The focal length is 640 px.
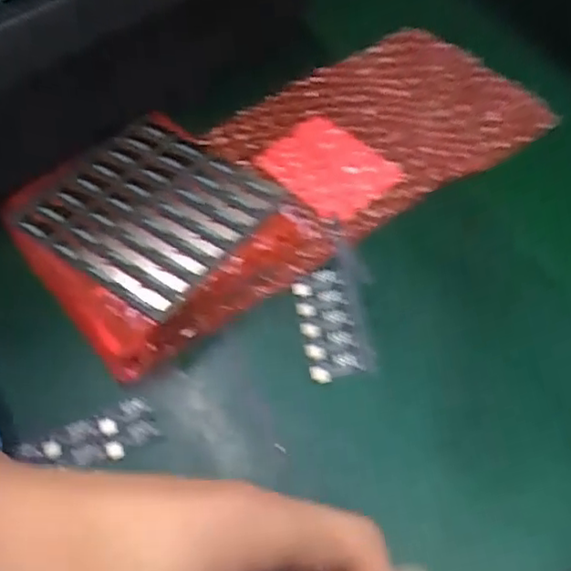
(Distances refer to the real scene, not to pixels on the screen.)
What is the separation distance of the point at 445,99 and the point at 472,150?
41 mm

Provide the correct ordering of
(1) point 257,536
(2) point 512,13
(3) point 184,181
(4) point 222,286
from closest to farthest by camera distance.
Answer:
(1) point 257,536
(4) point 222,286
(3) point 184,181
(2) point 512,13

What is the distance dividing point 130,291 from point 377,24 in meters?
0.343

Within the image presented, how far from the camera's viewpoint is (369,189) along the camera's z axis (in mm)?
359

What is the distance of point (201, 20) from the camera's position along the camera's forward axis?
38.9cm

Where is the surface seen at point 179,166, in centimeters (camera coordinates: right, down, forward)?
(-5.7, -6.4, 35.6)

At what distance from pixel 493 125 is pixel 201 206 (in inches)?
7.28

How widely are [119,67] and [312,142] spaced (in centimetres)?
13.3

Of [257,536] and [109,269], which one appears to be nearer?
[257,536]

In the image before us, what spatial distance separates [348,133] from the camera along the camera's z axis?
15.20 inches

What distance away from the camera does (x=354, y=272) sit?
0.325 metres

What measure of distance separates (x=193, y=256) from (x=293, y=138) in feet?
0.381

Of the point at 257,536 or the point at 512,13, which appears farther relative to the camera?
the point at 512,13

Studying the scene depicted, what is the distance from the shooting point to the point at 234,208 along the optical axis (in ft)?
1.098

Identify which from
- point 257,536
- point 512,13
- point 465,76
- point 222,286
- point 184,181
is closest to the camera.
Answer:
point 257,536

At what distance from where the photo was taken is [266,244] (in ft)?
1.075

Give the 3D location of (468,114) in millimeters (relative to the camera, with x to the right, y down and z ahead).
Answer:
(111, -104, 393)

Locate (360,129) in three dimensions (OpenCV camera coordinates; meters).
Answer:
(0.045, -0.093, 0.387)

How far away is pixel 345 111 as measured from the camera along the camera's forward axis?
0.400 meters

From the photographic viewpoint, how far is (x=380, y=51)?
44.3 centimetres

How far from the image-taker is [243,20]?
1.411 ft

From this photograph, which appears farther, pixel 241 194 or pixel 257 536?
pixel 241 194

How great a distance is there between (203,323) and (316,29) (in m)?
0.282
